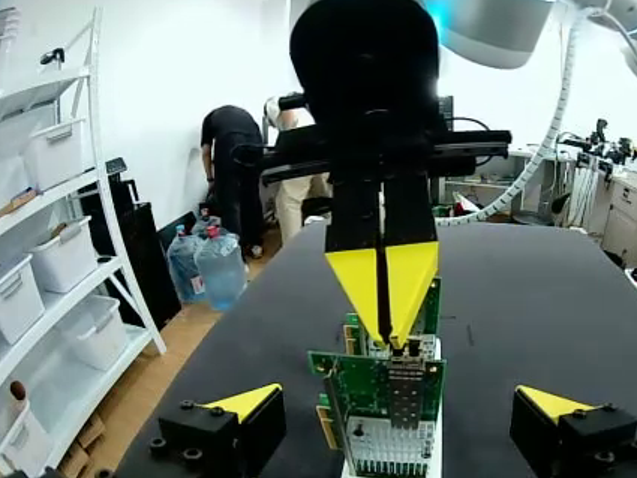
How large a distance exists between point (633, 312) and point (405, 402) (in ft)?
1.50

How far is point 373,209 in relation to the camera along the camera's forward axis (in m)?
0.14

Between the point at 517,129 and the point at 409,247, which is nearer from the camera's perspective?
the point at 409,247

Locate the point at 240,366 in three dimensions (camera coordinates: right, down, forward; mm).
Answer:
(-100, 147, 350)

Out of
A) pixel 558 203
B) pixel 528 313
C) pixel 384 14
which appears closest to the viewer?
pixel 384 14

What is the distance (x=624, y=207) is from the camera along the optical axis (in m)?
1.24

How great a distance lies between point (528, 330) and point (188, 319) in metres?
1.89

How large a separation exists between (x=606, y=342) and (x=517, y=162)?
2.61 metres

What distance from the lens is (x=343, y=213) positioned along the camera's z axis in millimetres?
140

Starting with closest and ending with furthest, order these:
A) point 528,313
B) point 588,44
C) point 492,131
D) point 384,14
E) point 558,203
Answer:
point 384,14
point 492,131
point 528,313
point 558,203
point 588,44

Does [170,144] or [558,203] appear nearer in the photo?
[558,203]

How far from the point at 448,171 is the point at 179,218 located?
8.340ft

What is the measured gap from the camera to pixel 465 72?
2.43m

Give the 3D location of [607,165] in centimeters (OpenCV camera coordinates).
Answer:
(184.6, -57.7, 139.5)

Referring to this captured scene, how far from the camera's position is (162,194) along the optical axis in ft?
7.21

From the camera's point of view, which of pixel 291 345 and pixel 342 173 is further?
pixel 291 345

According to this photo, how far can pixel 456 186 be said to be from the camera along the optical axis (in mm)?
2620

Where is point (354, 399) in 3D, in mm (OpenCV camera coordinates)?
(16, 84, 150)

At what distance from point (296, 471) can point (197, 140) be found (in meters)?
2.71

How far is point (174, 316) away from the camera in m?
1.87

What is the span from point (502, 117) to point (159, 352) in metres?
3.24

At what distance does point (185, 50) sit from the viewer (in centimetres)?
210.5

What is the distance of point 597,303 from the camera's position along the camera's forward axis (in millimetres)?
330
